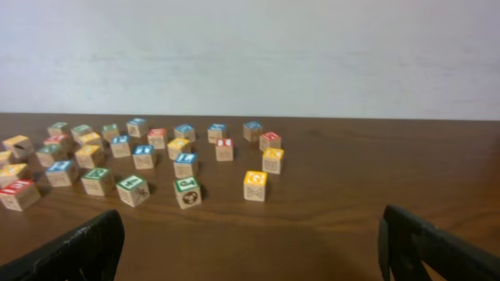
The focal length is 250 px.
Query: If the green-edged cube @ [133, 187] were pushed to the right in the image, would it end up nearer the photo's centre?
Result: yes
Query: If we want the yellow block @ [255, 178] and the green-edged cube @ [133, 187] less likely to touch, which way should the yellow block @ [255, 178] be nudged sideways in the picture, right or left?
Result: right
